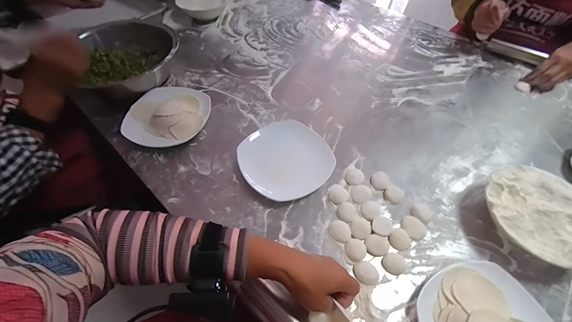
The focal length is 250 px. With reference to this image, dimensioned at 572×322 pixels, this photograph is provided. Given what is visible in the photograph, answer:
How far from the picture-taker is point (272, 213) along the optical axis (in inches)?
17.57

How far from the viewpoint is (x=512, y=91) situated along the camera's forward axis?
0.645 m

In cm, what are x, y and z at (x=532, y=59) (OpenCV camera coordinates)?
(72.9, -30.0, 72.4)

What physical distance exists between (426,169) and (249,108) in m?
0.415

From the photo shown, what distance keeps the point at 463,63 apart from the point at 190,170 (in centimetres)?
80.5

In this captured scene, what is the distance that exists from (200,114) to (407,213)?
1.544 feet

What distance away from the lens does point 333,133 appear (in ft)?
1.838

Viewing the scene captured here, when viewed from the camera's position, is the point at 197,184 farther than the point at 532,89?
No

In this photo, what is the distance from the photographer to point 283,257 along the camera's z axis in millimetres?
291

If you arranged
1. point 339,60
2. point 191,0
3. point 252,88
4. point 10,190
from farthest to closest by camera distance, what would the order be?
point 191,0 > point 339,60 > point 252,88 > point 10,190

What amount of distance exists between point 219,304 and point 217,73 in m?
0.576

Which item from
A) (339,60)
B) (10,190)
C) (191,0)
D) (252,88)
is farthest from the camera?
(191,0)

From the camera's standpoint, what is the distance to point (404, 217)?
1.431 ft

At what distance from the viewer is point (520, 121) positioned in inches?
23.15

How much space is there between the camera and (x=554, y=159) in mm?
518

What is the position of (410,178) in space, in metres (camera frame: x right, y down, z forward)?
(0.248, 0.036, 0.490)

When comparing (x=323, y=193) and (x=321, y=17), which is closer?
(x=323, y=193)

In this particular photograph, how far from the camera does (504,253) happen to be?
1.348 feet

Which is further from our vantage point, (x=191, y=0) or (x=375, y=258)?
(x=191, y=0)

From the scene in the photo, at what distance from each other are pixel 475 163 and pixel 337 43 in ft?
1.658

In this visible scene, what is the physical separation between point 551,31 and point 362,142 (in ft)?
2.507

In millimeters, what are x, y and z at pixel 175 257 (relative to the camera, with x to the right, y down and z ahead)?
(-124, 108, 275)

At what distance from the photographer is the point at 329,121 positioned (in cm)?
57.8
